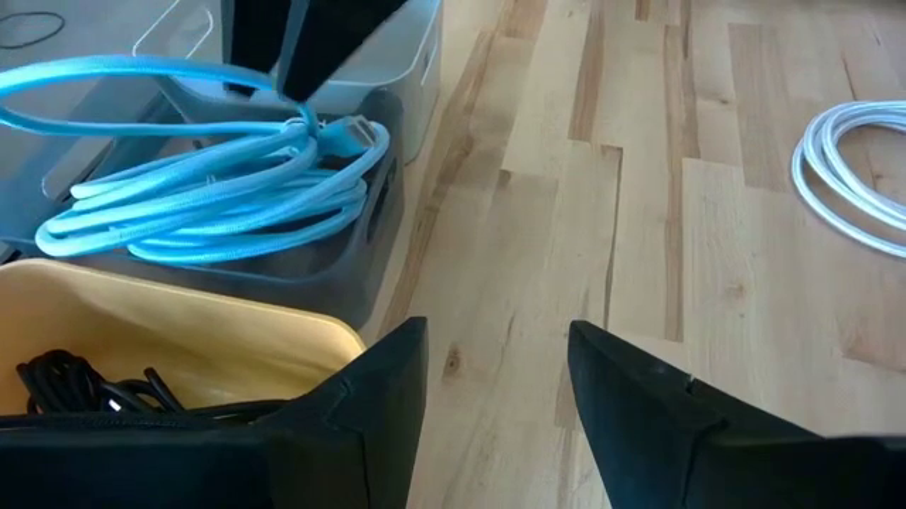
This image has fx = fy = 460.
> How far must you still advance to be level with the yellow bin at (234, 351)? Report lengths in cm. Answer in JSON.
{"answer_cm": 10.8}
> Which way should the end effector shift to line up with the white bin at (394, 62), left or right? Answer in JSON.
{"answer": "left"}
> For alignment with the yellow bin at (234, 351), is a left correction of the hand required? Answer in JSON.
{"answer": true}
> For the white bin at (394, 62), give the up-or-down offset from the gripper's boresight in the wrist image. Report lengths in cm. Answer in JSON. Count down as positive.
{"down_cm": -8.1}
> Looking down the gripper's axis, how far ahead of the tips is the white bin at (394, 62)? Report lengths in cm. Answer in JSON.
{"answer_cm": 34.4}
